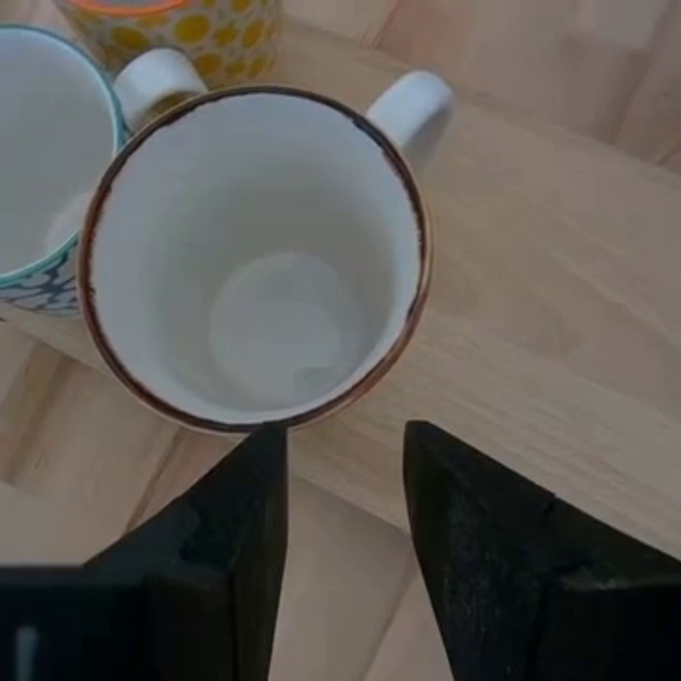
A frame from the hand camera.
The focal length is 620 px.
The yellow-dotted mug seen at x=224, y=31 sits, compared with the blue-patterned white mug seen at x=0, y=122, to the right in the photo.
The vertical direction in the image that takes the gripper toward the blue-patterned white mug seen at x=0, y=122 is up.
